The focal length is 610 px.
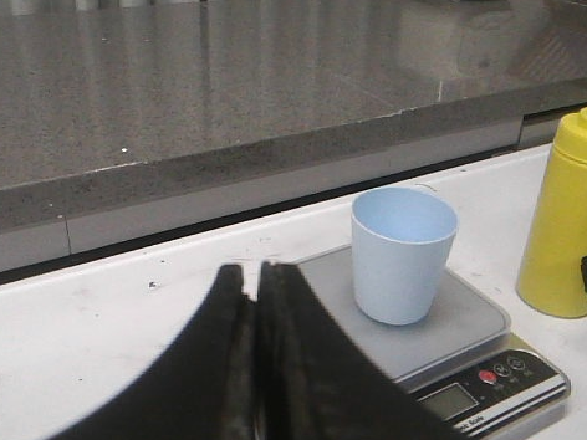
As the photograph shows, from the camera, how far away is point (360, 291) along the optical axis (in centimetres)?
46.5

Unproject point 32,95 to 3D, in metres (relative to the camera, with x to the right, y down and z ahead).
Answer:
(-0.303, -0.145, 0.689)

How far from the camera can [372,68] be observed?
814 millimetres

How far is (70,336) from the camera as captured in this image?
495 mm

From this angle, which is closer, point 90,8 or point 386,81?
point 386,81

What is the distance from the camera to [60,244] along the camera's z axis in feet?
1.848

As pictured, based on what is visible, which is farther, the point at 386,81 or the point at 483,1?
the point at 483,1

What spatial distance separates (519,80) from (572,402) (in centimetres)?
46.0

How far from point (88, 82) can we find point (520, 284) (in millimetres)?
531

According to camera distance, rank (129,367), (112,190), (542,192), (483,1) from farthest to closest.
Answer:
(483,1) > (112,190) > (542,192) > (129,367)

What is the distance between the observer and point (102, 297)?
537 millimetres

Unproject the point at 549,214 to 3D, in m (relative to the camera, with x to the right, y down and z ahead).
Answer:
(0.208, -0.005, 0.514)

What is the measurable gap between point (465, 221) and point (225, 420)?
2.081 feet

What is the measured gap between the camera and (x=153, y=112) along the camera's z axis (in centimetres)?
65.5

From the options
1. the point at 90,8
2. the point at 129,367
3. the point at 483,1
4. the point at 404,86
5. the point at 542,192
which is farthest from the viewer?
the point at 483,1

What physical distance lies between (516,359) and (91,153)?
400 mm

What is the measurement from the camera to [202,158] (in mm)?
583

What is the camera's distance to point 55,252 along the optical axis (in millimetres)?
565

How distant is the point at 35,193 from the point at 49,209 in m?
0.021

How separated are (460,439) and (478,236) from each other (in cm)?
60.8

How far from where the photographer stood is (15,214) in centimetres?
51.9

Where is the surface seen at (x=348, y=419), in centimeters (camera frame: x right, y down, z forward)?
(0.6, 2.2, 7.0)

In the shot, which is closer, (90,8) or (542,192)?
(542,192)
